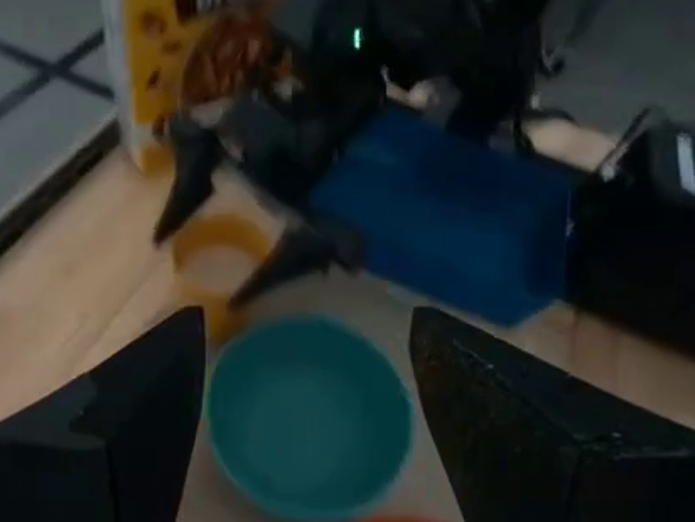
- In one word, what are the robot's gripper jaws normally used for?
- Gripping
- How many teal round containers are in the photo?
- There is one teal round container.
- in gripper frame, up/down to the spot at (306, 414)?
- 22.7 cm down.
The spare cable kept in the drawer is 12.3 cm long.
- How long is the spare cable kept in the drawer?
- 12.3 cm
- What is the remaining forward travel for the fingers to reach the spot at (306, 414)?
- Approximately 27.1 cm.
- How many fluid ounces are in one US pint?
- There are 16 US fluid ounces in one US pint.
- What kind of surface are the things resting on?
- A light wooden surface
